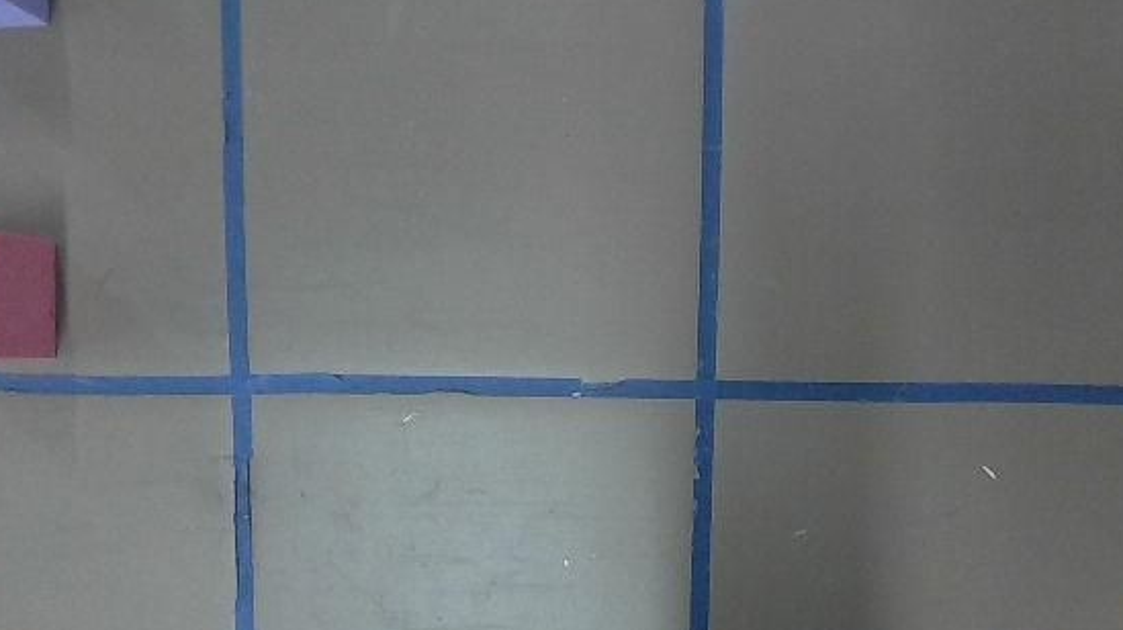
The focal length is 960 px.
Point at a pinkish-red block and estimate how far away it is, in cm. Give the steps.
Location: (11, 262)
Endpoints: (15, 236), (15, 356)
Size in the image = 356 - 236 = 120 px
Actual size ≈ 5.8 cm
Depth = focal length · actual size / size in the image = 960 · 5.8 / 120 = 46.4 cm
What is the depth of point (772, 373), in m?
0.490
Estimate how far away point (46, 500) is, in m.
0.500
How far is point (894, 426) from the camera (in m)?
0.492
